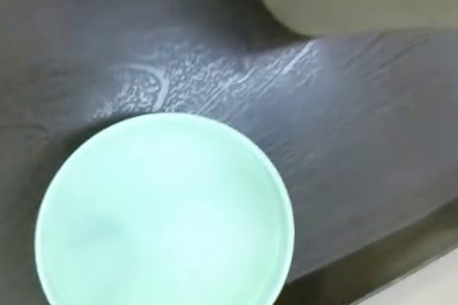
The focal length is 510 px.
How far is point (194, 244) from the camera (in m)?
0.267
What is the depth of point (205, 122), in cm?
20.7
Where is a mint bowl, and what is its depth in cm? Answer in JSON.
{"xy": [165, 237], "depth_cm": 26.3}
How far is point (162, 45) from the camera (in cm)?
24.9
